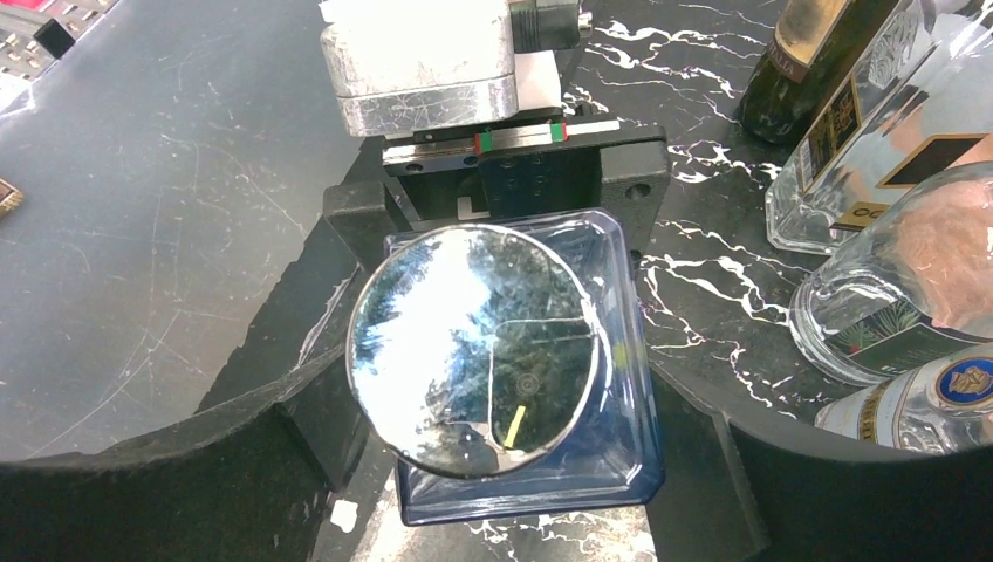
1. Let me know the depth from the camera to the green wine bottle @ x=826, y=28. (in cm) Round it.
35
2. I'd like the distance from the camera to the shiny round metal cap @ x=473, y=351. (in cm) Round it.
8
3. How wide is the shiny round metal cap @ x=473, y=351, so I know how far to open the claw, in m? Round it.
0.04
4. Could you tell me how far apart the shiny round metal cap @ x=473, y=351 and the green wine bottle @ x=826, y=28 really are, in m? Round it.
0.41
